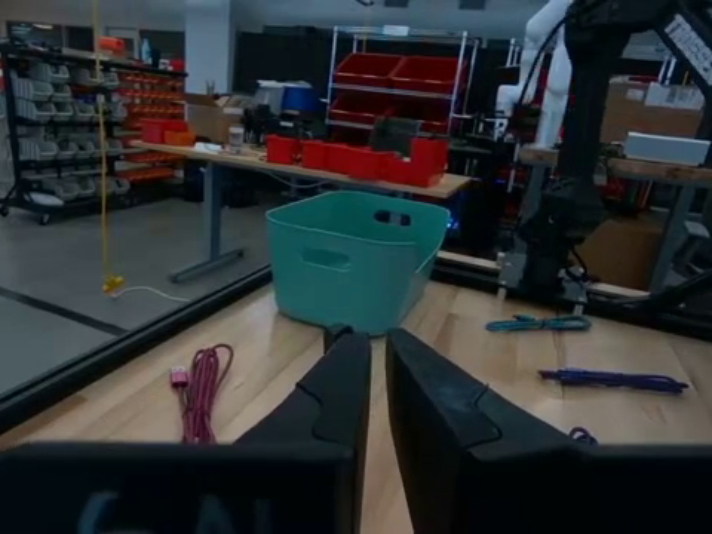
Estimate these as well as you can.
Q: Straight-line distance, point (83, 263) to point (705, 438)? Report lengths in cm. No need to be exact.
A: 320
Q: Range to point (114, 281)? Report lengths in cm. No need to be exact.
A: 267
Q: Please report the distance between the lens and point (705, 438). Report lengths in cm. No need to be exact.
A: 44
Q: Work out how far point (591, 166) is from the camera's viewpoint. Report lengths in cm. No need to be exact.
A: 67
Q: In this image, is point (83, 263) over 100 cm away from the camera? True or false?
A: True.
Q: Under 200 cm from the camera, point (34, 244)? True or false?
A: False.
